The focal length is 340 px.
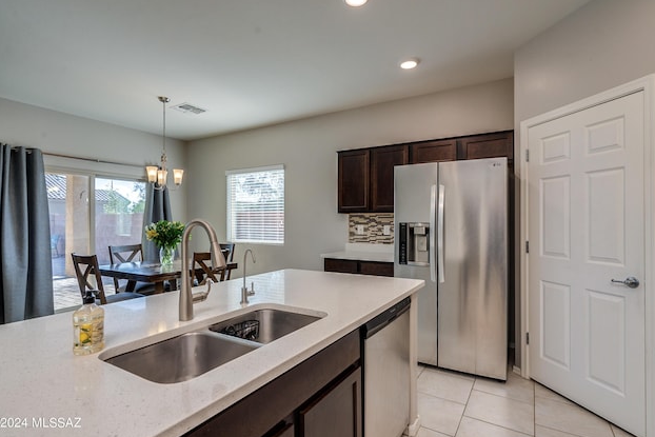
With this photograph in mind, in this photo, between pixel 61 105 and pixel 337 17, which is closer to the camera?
pixel 337 17

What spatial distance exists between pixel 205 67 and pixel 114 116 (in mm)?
2253

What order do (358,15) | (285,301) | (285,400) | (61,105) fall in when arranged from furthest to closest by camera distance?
(61,105) → (358,15) → (285,301) → (285,400)

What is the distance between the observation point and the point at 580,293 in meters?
2.40

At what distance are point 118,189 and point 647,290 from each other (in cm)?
598

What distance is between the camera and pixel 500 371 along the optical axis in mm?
2733

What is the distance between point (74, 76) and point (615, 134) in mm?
4591

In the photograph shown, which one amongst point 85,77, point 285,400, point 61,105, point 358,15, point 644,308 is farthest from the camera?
point 61,105

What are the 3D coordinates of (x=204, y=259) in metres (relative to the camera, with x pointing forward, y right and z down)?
(3.47, -1.27, 0.42)

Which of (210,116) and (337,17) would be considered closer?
(337,17)

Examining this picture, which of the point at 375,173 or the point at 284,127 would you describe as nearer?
the point at 375,173

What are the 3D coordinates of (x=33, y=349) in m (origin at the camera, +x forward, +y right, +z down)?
(1.07, -0.94, 0.42)

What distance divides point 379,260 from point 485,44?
2.15m

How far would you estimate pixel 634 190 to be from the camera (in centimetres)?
207

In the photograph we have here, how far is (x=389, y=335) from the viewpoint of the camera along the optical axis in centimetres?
174

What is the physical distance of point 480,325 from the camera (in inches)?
111

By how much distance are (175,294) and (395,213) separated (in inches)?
81.1

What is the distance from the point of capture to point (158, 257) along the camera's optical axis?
528 centimetres

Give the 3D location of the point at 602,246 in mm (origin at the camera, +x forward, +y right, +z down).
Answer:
(2266, 1850, 191)

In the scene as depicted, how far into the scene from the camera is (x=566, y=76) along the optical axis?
8.27 ft

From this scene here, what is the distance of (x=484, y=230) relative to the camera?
9.13 feet

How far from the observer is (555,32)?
8.49 feet

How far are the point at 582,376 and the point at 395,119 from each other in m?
3.02
